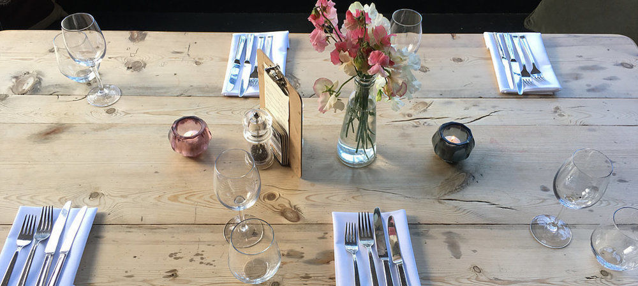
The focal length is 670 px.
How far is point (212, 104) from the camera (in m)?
1.326
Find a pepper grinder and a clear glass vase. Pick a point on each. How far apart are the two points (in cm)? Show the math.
Pepper grinder: pixel (259, 136), depth ≈ 116.2 cm
Clear glass vase: pixel (359, 126), depth ≈ 113.0 cm
Gap in the image plane ≈ 17.2 cm
Depth gap = 116.2 - 113.0 = 3.2 cm
Distance = √(gap in the image plane² + depth gap²) = √(17.2² + 3.2²) = 17.5 cm
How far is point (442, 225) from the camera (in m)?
1.116
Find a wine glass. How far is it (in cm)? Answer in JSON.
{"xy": [573, 194], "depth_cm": 105.7}
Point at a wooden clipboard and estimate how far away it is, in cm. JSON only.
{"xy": [280, 108], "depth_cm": 112.9}
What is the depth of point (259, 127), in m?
1.149
